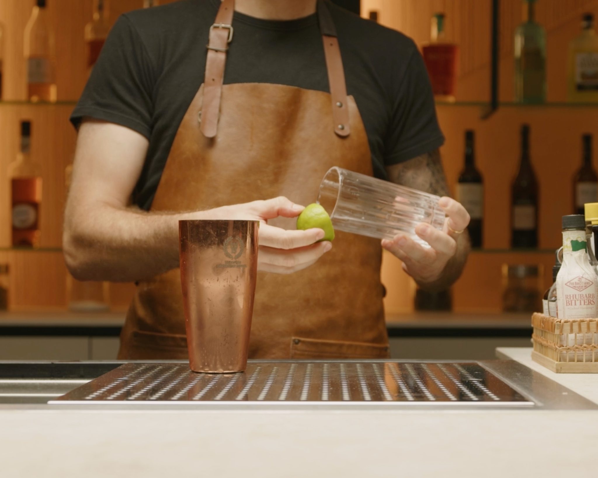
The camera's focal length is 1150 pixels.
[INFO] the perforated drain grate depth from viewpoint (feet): 4
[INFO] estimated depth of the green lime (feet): 5
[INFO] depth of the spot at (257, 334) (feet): 6
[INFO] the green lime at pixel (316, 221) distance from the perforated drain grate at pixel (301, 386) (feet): 1
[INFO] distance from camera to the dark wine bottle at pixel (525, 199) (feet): 9
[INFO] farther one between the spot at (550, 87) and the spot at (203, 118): spot at (550, 87)
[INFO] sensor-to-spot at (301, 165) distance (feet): 6
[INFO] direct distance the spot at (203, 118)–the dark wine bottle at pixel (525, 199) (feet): 4
